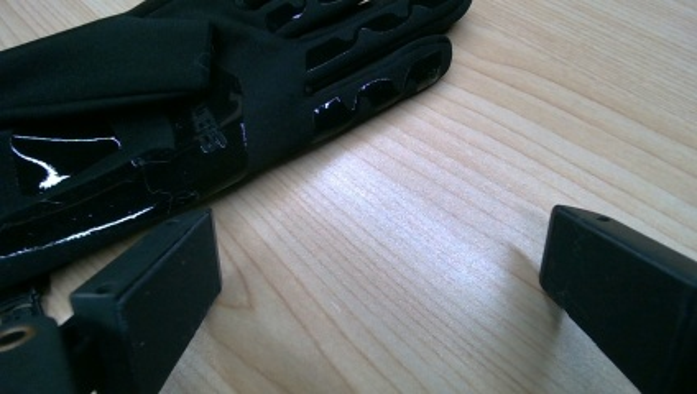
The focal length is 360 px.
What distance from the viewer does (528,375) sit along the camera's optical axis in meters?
0.09

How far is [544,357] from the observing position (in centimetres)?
9.1

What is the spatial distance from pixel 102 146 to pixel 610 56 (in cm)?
18.4

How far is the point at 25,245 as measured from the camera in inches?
3.71

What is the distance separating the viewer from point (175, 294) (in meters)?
0.07

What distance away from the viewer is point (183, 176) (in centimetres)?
10.3

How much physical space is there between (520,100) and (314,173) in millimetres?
79

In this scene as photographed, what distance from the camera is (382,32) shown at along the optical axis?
12.8 cm

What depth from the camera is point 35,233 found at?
9.5 cm

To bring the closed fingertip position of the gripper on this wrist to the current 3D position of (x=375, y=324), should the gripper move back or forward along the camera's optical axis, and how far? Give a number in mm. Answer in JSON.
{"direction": "back", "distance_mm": 18}

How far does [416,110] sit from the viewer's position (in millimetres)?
127

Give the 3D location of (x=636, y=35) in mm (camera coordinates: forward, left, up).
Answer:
(144, -118, 66)

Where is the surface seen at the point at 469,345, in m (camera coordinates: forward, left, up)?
(0.093, -0.032, -0.039)

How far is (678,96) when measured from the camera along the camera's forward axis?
0.13m

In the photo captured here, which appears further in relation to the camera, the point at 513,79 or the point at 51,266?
the point at 513,79

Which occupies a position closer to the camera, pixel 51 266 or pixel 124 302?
pixel 124 302

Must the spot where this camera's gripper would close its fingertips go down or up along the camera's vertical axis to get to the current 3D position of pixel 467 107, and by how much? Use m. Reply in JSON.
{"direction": "up", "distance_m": 0.039}

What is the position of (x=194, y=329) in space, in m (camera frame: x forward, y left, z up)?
(0.073, 0.031, -0.027)

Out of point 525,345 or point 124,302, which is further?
point 525,345

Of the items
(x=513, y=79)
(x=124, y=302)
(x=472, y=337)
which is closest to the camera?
(x=124, y=302)

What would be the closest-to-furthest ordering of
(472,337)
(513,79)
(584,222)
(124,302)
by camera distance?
1. (124,302)
2. (584,222)
3. (472,337)
4. (513,79)

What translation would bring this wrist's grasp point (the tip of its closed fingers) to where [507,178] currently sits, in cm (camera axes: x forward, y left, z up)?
(0.2, -4.2, 1.3)

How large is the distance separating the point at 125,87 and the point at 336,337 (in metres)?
0.10

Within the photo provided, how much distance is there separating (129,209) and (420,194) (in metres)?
0.09

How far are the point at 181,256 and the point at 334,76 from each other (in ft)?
0.26

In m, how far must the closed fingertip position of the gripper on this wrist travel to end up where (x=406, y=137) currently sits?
0.03

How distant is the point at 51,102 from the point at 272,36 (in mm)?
71
